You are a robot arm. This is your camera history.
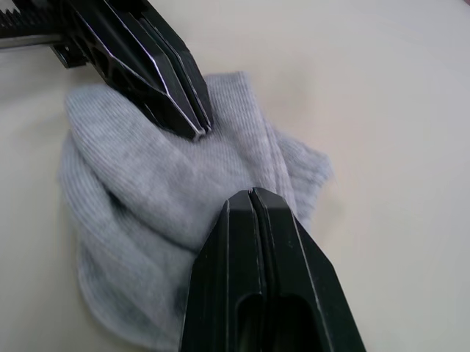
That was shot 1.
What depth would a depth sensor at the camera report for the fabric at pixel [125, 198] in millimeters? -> From where the picture was taken, the fabric at pixel [125, 198] is about 82 mm away.
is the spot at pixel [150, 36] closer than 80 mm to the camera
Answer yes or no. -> No
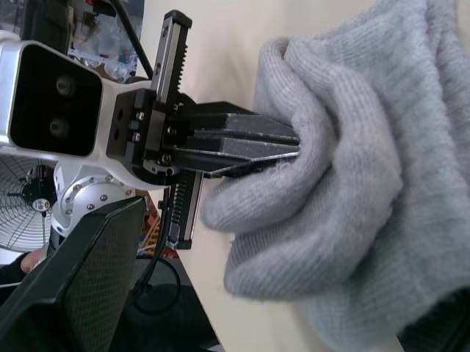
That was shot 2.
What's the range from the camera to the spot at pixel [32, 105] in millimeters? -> The depth at the spot at pixel [32, 105] is 108 mm.
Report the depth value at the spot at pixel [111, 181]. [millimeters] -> The camera sees the spot at pixel [111, 181] at a depth of 243 mm.
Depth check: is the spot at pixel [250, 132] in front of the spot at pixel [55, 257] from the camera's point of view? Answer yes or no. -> No
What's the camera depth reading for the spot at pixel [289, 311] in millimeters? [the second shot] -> The range from the camera to the spot at pixel [289, 311] is 132 mm.
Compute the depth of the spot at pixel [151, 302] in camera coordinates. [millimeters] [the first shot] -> Relative to the camera, the spot at pixel [151, 302] sits at a depth of 72 mm.
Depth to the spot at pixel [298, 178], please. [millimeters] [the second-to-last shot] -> The spot at pixel [298, 178] is at a depth of 111 mm.
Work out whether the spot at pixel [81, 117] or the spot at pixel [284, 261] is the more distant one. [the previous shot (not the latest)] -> Out of the spot at pixel [81, 117] and the spot at pixel [284, 261], the one further from the camera is the spot at pixel [81, 117].
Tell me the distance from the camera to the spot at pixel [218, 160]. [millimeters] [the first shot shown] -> Along the camera's viewing axis, the spot at pixel [218, 160] is 109 mm out.
